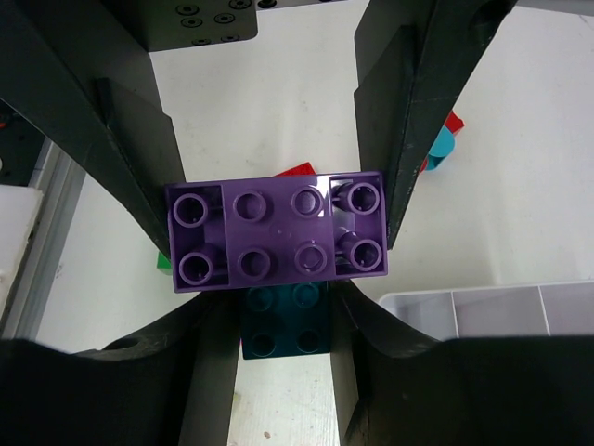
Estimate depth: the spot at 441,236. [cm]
Depth: 36.9 cm.

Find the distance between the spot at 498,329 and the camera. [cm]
Estimated at 28.1 cm.

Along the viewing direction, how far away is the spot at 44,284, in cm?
32.8 cm, roughly.

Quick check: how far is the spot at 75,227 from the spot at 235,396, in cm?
Roughly 21.7 cm in a straight line.

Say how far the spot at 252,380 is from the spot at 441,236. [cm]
Roughly 22.7 cm in a straight line.

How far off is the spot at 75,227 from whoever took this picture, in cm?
The spot at 75,227 sits about 34.7 cm away.

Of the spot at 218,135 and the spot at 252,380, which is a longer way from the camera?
The farther one is the spot at 218,135.

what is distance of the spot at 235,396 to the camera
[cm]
Approximately 31.0 cm.

